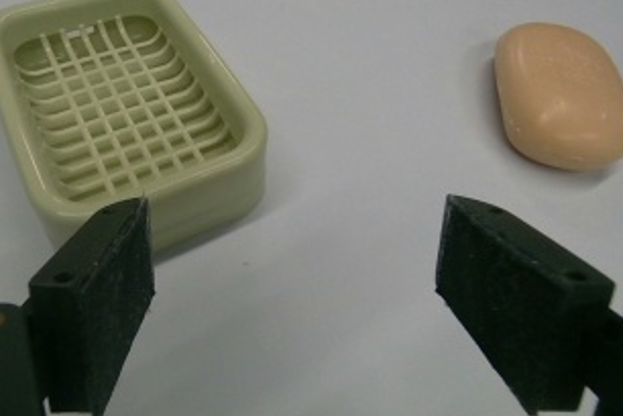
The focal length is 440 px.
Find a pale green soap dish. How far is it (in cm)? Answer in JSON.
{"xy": [131, 117], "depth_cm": 18.1}
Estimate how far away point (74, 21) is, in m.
0.200
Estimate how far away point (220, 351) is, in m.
0.146
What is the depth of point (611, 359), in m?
0.064
